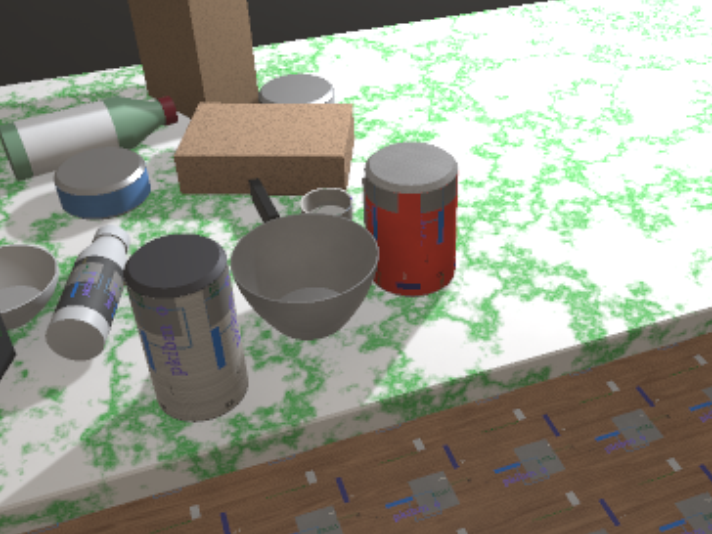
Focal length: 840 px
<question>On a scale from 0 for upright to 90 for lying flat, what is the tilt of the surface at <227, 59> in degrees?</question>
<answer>0</answer>
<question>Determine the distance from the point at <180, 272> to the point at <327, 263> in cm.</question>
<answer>18.8</answer>
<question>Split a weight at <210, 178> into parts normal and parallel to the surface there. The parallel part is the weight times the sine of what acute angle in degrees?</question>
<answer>90</answer>
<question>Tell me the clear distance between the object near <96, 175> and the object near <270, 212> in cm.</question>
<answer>10.1</answer>
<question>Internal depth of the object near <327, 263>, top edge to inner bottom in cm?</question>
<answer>5.8</answer>
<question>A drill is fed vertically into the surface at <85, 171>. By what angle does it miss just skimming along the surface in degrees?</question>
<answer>90</answer>
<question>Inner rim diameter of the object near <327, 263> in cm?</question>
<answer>11.1</answer>
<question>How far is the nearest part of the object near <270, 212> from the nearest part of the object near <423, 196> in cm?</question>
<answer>9.4</answer>
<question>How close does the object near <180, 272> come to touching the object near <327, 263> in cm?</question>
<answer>2.0</answer>
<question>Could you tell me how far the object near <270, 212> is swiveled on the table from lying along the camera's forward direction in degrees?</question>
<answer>19</answer>
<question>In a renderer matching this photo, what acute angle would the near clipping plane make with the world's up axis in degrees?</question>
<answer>38</answer>
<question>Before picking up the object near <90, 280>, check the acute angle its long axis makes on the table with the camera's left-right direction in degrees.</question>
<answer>89</answer>
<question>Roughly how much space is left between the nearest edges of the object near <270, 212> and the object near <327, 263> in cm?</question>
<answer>6.4</answer>
